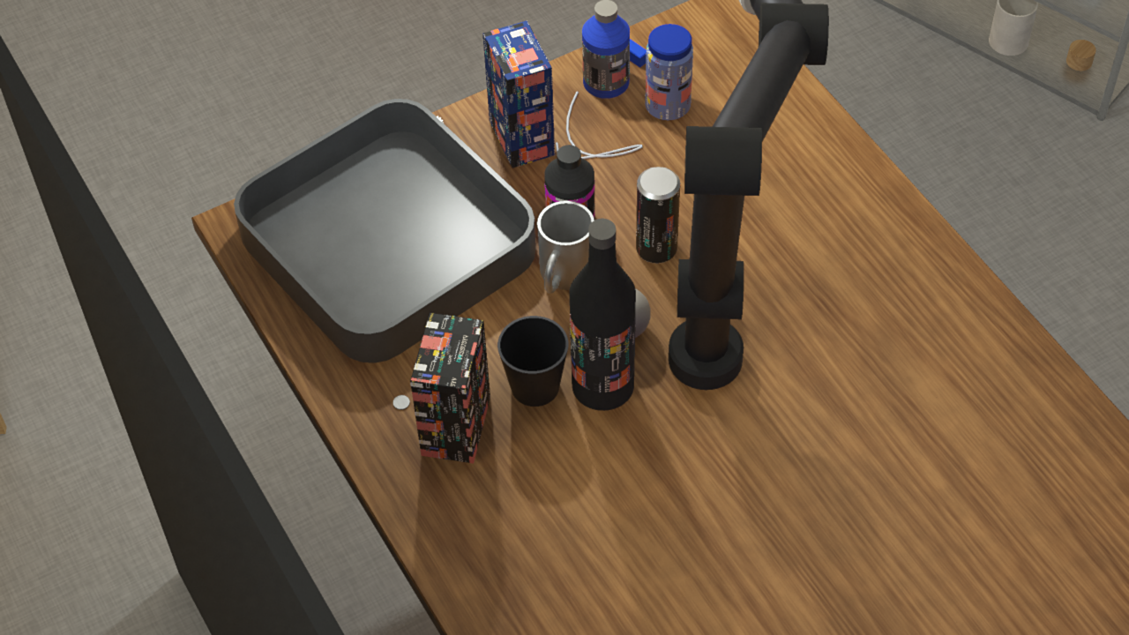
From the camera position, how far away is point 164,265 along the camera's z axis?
3.516 meters

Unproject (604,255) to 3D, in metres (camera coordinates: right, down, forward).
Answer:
(0.044, -0.068, 2.133)

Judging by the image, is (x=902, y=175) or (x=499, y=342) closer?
(x=499, y=342)

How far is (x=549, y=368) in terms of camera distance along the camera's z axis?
226.9cm

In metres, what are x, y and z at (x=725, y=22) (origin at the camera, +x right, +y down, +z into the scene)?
(0.226, -0.414, 2.721)

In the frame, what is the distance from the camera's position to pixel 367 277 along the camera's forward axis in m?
2.462

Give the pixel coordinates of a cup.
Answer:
(534,358)

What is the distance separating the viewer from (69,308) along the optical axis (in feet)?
11.357

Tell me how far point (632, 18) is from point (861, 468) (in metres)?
1.771

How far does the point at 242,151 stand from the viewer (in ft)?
12.056

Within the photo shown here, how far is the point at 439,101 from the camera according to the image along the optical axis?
12.271 ft

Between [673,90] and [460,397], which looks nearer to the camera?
[460,397]

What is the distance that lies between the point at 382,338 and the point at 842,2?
183.6 centimetres

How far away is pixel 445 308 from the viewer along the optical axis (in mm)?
2396

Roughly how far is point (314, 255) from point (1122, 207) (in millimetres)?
1719

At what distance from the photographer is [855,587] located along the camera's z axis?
2190mm

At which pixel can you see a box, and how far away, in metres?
(519, 93), 2.461 metres

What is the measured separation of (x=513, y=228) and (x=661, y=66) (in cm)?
28.7

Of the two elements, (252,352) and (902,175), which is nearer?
(902,175)
